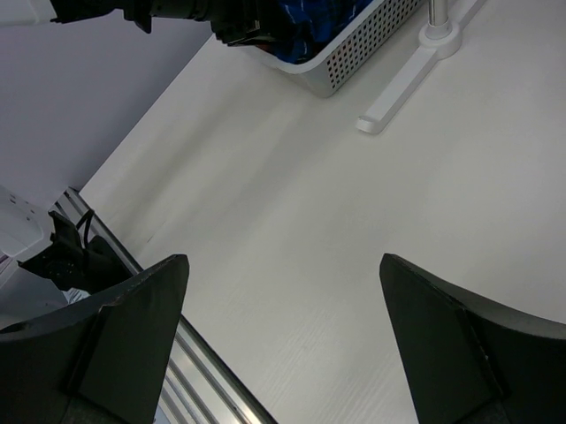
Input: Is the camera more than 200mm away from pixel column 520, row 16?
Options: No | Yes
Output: Yes
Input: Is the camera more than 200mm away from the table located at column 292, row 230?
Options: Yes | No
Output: Yes
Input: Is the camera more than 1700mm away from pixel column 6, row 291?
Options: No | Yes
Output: No
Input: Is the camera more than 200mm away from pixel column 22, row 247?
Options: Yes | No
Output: Yes
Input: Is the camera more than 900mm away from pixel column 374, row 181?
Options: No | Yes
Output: No
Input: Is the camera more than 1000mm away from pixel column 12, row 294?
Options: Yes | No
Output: No
